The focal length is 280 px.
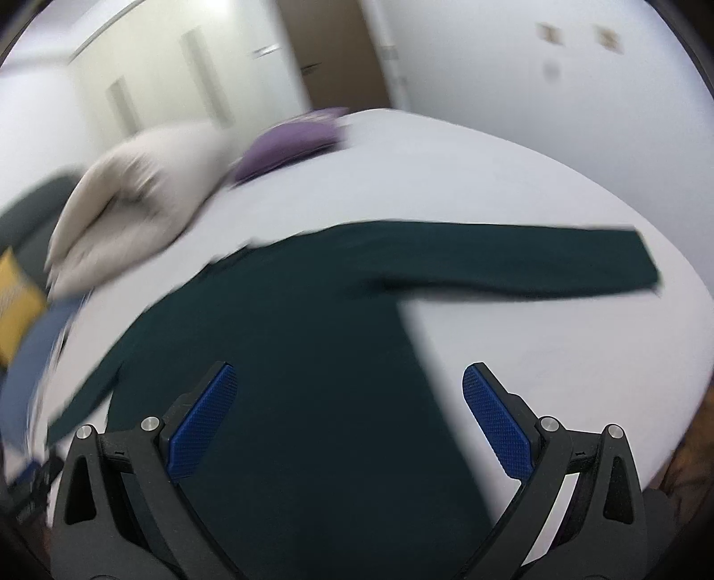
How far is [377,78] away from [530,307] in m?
3.028

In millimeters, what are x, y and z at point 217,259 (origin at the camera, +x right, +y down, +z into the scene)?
(-304, -85, 586)

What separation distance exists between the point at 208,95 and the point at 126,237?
2.081 meters

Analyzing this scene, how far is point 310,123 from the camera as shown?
93.7 centimetres

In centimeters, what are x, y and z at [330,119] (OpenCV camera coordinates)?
(-8.4, -77.0, 103.5)

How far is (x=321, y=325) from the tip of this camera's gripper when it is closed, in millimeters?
220

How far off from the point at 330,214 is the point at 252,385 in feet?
1.314

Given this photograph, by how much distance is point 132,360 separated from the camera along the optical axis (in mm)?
414

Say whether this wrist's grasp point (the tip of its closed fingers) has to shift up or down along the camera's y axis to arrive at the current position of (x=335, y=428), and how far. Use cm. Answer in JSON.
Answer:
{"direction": "down", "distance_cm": 9.2}

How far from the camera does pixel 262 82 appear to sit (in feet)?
6.550

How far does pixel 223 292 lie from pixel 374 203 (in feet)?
1.150

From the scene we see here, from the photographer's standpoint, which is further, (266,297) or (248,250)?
(248,250)

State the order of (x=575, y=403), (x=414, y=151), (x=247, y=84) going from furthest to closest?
(x=247, y=84) → (x=414, y=151) → (x=575, y=403)

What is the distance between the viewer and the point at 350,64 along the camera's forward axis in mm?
2096

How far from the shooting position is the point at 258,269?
49.1cm

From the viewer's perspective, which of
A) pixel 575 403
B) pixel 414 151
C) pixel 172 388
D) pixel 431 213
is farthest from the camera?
pixel 414 151

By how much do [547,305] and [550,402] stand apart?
4.99 inches

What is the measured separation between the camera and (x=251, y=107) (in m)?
2.121

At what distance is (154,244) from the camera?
2.380 feet

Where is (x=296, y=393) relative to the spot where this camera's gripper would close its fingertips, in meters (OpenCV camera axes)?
(-0.059, 0.069, 0.158)

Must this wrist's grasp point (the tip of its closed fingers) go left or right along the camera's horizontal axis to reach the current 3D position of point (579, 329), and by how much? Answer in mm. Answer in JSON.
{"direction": "right", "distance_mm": 267}

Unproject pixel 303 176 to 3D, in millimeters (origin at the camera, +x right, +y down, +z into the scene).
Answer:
(-147, -377, 806)

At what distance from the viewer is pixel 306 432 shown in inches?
9.97

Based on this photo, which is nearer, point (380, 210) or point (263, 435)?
point (263, 435)

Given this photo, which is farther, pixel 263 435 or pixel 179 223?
pixel 179 223

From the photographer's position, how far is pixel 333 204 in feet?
1.994

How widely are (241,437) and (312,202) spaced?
544 millimetres
